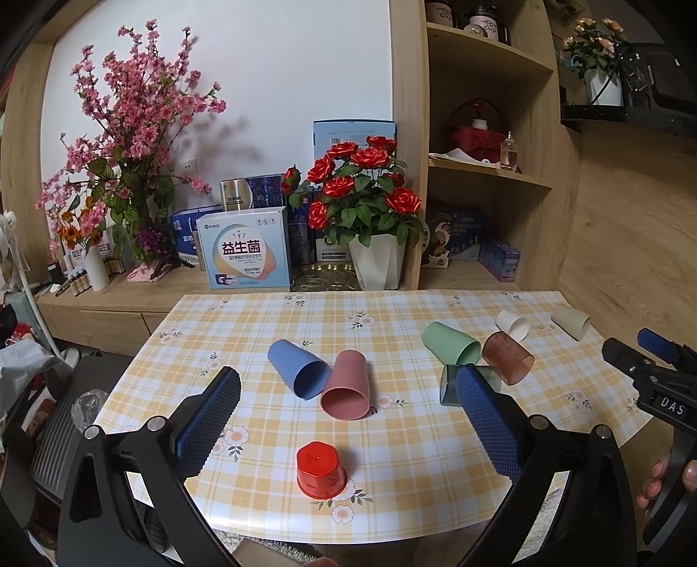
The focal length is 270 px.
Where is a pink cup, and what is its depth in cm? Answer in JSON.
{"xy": [344, 400], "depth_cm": 39.7}
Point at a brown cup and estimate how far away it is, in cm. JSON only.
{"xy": [502, 353], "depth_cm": 41.5}
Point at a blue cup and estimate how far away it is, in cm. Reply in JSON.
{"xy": [291, 367], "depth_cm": 39.1}
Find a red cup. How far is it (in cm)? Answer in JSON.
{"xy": [323, 479], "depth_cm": 23.7}
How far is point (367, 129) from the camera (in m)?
0.753
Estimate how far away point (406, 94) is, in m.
0.598
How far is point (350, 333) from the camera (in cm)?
56.3
